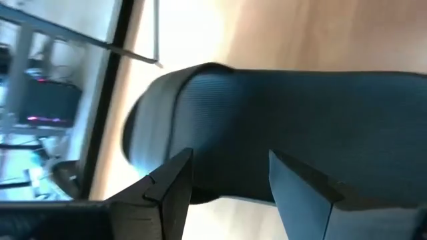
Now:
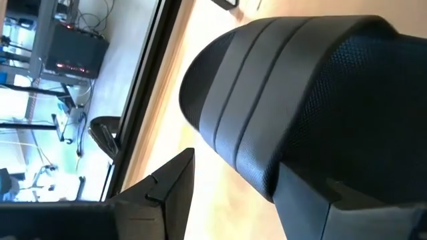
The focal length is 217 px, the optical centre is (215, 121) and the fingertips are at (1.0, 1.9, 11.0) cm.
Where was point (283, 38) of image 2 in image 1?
[162, 87]
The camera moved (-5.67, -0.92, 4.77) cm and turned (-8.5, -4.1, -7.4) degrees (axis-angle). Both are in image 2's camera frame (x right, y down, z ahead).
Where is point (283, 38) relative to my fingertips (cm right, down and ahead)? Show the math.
Same point in image 1: (162, 87)
Lens distortion: small
Corrected for the turn = (162, 87) rotated by (8.5, 4.1, 7.4) degrees = (184, 48)
Disparity in x = 184 - 283 = -99 px
Pixels from centre = 184 - 215 = -31 px
Depth = (focal length * move right - pixels from centre * move ahead) / disparity = (217 * (-5.67) - (-31) * 4.77) / (-99) = (-1230.39 - (-147.87)) / (-99) = -1082.52 / (-99) = 10.9 cm
Right of the camera = (x - centre x) * depth / focal length = (283 - 215) * 10.9 / 217 = 3.4 cm
Down from the camera = (y - centre y) * depth / focal length = (38 - 121) * 10.9 / 217 = -4.2 cm
Offset = (right, down, depth) - fingertips = (3.4, -4.2, 10.9) - (1.0, 1.9, 11.0) = (2.4, -6.1, -0.1) cm
If I closed now, would that point be between the fingertips? no
